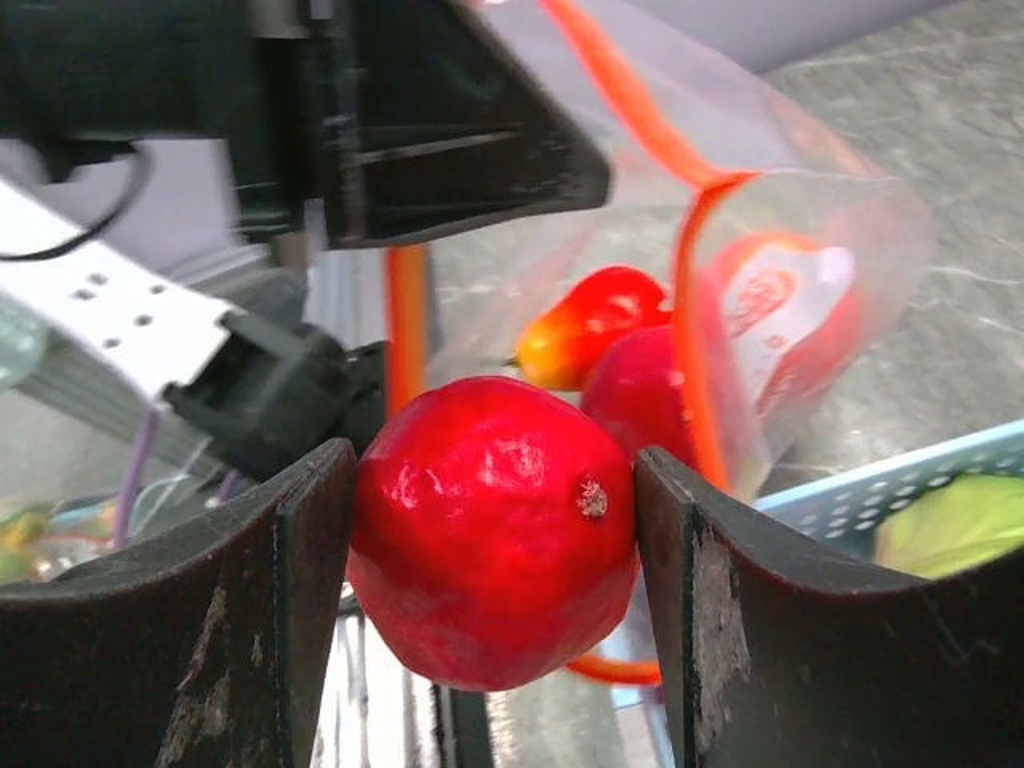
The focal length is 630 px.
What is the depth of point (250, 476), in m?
0.321
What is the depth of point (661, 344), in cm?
24.5
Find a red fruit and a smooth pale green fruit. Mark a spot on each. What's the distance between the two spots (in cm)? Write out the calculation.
Red fruit: pixel (496, 560), depth ≈ 12.4 cm
Smooth pale green fruit: pixel (965, 524), depth ≈ 24.2 cm
Offset across the image ≈ 17.8 cm
Depth offset = 24.2 - 12.4 = 11.8 cm
Distance = √(offset across the image² + depth offset²) = √(17.8² + 11.8²) = 21.4 cm
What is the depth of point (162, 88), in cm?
12.5
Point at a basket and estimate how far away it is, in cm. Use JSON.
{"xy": [837, 511], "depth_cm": 28.7}
